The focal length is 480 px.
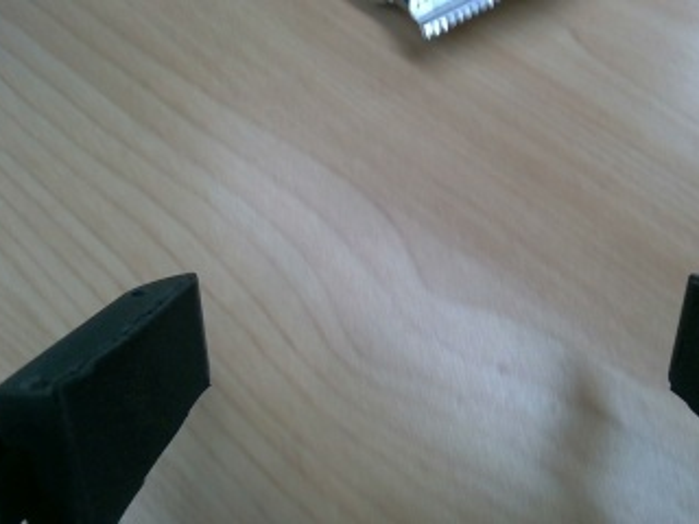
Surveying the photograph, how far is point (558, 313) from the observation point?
4.83 inches

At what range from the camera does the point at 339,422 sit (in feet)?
0.387

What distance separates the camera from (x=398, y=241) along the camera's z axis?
0.136 metres

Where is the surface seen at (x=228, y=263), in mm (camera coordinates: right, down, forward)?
(-34, 0, 138)

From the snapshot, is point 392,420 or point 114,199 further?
point 114,199

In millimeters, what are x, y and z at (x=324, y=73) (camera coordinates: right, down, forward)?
(-8, -65, 164)

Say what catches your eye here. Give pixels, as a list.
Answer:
- wrapper (440,12)

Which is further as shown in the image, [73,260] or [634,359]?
[73,260]

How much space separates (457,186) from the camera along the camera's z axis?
14.1 cm

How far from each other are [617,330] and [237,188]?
0.116m

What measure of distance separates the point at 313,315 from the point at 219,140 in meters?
0.067

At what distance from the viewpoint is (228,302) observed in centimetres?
13.4

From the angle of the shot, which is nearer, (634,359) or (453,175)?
(634,359)

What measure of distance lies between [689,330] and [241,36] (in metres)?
0.167

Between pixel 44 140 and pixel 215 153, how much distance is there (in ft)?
0.187

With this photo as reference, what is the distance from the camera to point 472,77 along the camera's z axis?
0.515 feet

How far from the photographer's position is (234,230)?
14.2 centimetres

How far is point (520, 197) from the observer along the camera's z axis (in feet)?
0.450
